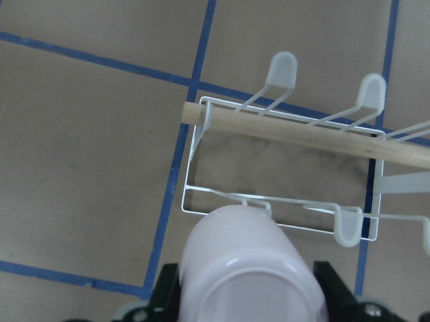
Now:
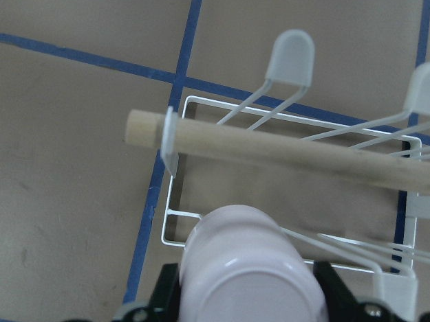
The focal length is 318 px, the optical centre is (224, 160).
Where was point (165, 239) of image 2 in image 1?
[184, 209]
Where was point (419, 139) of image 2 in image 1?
[383, 132]
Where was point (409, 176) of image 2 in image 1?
[354, 144]
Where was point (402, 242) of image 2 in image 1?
[370, 211]
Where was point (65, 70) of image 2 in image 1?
[104, 75]
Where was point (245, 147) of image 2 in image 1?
[254, 125]
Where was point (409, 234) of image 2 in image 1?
[375, 206]
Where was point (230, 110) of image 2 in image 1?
[235, 108]
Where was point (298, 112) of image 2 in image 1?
[285, 110]
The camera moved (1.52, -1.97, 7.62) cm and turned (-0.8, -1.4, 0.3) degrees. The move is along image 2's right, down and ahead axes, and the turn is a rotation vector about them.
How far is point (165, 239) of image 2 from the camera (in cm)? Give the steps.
Same point in image 1: (184, 209)
Lens distortion: small
Without the rotation = (184, 209) rotated by (0.8, 1.4, -0.3) degrees = (192, 205)
Shift in y = 205 − 239 = -34 px
Pixels from centre = 205 − 160 = 45 px
Depth = (focal length × move down − pixels from centre × move ahead) ÷ shift = (318 × (-1.97) − 45 × 7.62) ÷ (-34) = (-626.46 − 342.9) ÷ (-34) = -969.36 ÷ (-34) = 28.5 cm
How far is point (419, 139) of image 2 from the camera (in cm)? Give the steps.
Same point in image 1: (383, 132)
Lens distortion: small
Without the rotation = (383, 132) rotated by (0.8, 1.4, -0.3) degrees = (393, 126)
Shift in x = 393 − 419 = -26 px
Pixels from centre = 393 − 224 = 169 px
Depth = (focal length × move right − pixels from centre × move ahead) ÷ shift = (318 × 1.52 − 169 × 7.62) ÷ (-26) = (483.36 − 1287.78) ÷ (-26) = -804.42 ÷ (-26) = 30.9 cm
